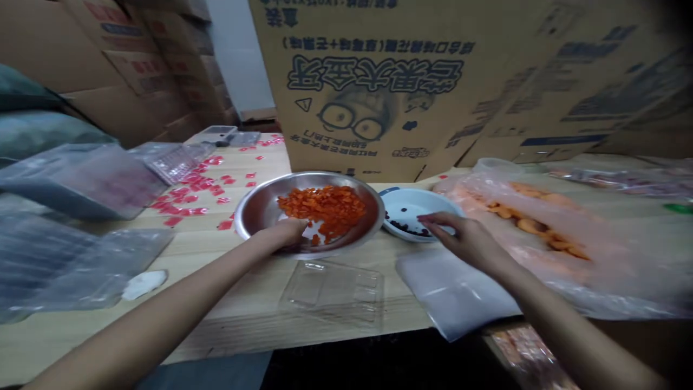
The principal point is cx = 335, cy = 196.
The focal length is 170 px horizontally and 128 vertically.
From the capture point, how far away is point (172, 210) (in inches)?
21.47

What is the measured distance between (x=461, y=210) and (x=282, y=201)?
526mm

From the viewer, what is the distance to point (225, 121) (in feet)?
5.485

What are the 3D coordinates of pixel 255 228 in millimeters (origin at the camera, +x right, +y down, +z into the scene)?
(-197, 106, 424)

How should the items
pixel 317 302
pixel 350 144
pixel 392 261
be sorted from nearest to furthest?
1. pixel 317 302
2. pixel 392 261
3. pixel 350 144

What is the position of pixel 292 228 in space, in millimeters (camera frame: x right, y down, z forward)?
(-80, 83, 327)

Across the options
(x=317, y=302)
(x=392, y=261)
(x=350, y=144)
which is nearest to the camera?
(x=317, y=302)

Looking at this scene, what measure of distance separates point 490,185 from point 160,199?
3.394 feet

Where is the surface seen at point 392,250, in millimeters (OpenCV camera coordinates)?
(146, 180, 432)

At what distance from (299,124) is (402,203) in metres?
0.439

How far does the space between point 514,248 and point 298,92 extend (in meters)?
0.668

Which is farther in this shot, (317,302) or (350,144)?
(350,144)

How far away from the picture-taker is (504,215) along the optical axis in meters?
0.544

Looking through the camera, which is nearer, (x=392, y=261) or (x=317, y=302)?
(x=317, y=302)

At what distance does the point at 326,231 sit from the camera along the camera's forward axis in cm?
48.1

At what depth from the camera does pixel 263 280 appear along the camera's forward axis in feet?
1.198

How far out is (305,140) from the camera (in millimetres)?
506

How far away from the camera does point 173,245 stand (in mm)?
449

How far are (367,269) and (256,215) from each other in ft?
1.044

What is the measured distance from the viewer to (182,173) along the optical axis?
0.685 m

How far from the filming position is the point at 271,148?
36.14 inches

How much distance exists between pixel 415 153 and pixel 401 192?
0.171 metres
